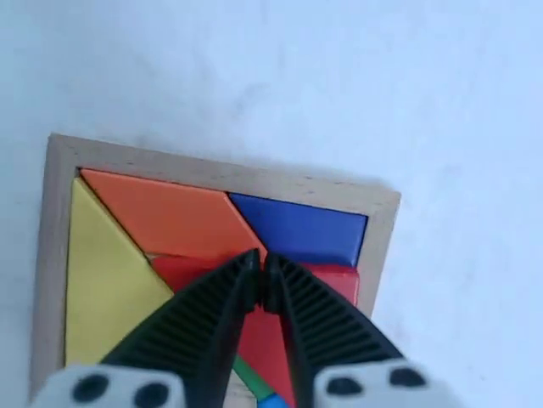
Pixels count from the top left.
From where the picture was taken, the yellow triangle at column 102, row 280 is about 139 mm away.
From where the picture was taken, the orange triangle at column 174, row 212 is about 134 mm away.
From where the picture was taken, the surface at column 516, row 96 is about 133 mm away.
